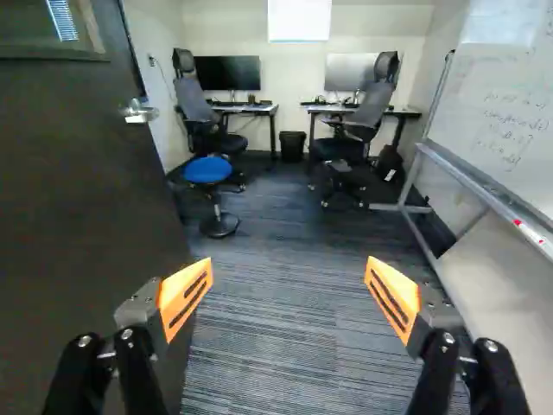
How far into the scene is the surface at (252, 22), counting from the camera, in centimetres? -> 235 centimeters
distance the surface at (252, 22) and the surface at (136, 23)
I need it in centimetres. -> 120 centimeters
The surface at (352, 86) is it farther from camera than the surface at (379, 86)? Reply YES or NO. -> YES
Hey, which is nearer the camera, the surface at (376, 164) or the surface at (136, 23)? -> the surface at (136, 23)
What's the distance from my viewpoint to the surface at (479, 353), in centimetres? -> 10 centimeters
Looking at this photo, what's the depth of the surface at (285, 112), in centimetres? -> 286 centimeters
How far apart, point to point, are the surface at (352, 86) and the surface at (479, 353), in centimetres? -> 298 centimeters
